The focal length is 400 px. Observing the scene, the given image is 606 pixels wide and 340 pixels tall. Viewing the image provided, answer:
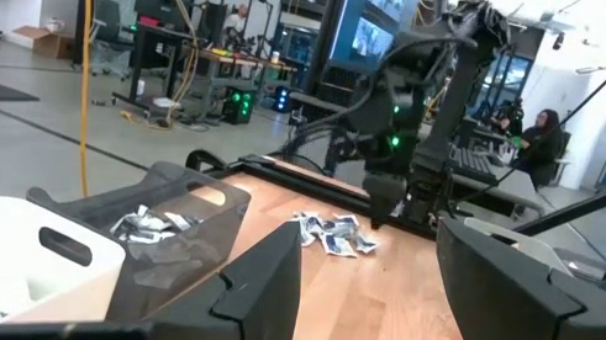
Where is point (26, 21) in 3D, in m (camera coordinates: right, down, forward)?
(-3.742, -2.022, 5.617)

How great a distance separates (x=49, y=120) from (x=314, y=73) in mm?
3166

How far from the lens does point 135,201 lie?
485 mm

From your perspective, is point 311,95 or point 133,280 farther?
point 311,95

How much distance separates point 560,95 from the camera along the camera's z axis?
469.6 cm

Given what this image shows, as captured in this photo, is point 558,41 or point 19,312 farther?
point 558,41

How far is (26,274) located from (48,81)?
17.726 feet

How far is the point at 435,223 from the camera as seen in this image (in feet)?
2.495

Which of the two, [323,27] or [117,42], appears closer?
[323,27]

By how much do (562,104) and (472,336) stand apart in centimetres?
569.1

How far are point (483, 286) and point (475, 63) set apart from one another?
0.673 meters

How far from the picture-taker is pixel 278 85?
5503 millimetres

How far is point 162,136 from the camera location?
12.780 ft

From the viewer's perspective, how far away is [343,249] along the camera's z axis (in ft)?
1.960

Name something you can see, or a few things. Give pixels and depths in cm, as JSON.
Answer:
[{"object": "table", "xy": [358, 314], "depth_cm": 45.1}]

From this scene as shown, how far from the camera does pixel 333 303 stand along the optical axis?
46.1cm

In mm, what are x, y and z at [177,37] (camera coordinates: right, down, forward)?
(-1265, -1342, 4104)

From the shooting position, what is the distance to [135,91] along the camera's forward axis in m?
4.446
